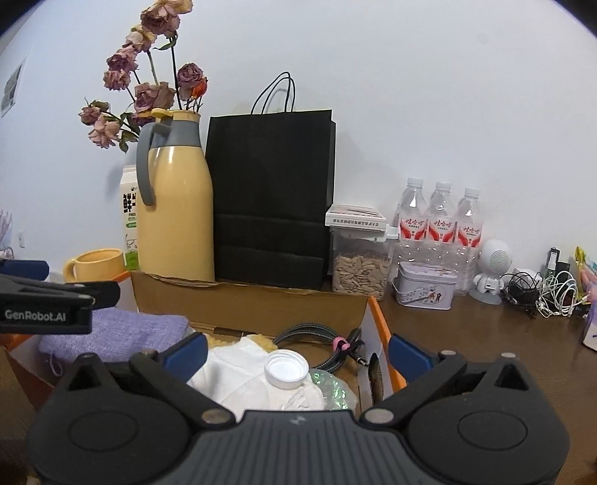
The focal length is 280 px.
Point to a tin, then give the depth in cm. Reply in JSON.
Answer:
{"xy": [425, 285], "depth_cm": 44.4}

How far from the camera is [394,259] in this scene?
0.52 m

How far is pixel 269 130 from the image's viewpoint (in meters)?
0.46

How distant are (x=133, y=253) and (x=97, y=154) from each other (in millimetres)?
485

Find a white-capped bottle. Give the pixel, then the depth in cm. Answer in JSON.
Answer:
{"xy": [286, 369], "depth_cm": 17.5}

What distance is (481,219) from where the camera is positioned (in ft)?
1.54

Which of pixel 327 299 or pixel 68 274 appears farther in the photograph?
pixel 68 274

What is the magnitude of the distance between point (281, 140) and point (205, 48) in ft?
1.31

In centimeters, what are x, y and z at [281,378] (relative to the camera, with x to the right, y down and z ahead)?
(-1.1, 7.0, 16.9)

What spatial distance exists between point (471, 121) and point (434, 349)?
482 millimetres

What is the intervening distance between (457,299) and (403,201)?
9.01 inches

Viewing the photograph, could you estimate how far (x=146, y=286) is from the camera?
1.114 ft

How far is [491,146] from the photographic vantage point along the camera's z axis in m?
0.46

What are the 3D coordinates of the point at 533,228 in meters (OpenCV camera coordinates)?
(0.557, -0.098, 0.478)

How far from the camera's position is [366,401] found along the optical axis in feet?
0.71

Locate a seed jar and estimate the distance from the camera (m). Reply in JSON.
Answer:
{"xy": [360, 261], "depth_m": 0.463}

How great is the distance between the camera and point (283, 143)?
45.5 centimetres

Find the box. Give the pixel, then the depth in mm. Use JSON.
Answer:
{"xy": [377, 310], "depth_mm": 272}

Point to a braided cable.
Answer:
(317,336)

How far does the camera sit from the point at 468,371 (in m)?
0.08

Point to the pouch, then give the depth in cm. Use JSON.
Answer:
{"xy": [112, 334], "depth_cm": 21.4}

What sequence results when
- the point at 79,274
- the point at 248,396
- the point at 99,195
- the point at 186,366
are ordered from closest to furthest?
the point at 186,366 < the point at 248,396 < the point at 79,274 < the point at 99,195

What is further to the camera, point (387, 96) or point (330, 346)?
point (387, 96)
